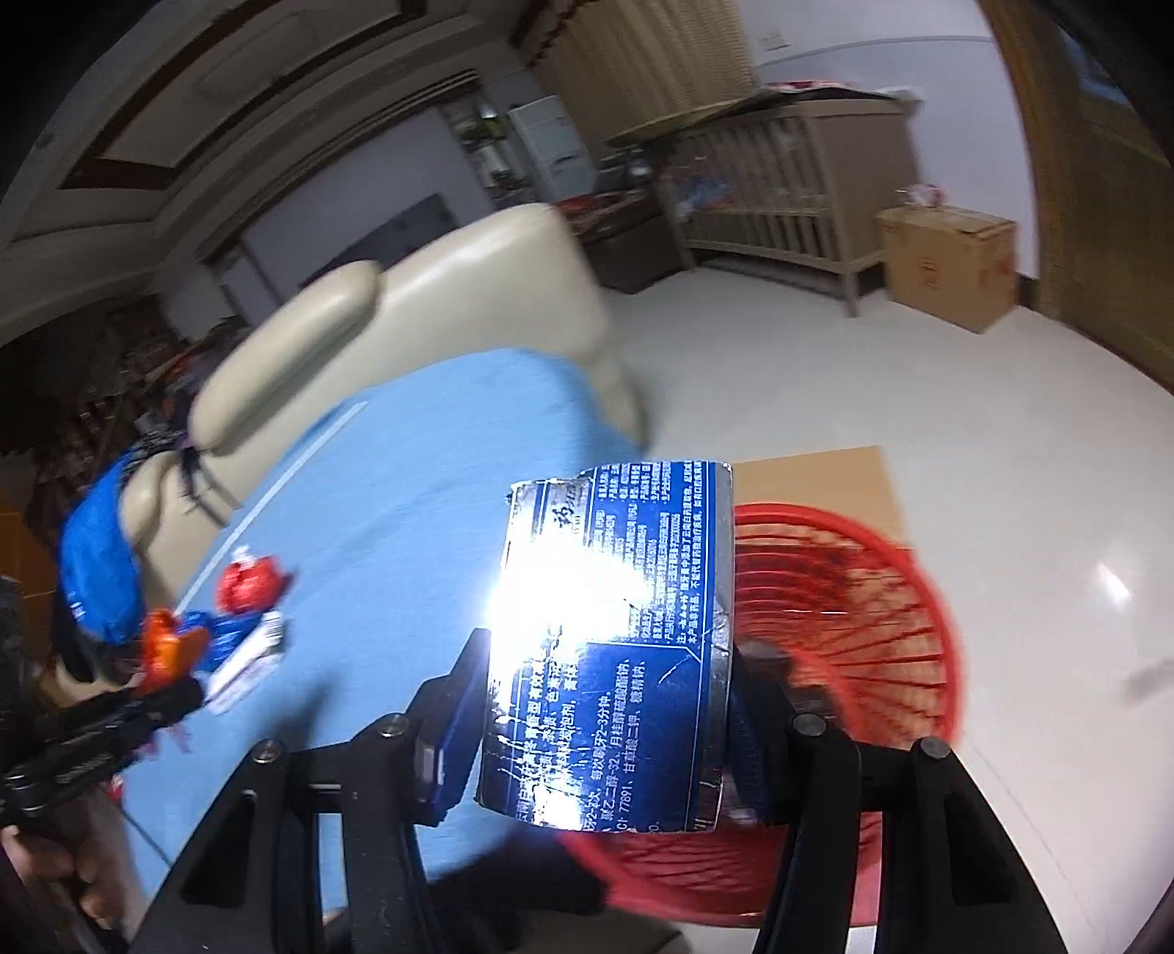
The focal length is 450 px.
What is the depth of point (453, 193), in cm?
355.0
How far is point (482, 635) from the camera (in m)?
0.106
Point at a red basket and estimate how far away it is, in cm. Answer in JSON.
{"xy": [843, 624], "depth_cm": 29.0}
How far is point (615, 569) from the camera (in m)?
0.101
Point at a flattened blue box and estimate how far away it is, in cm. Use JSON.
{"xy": [616, 638], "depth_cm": 9.5}
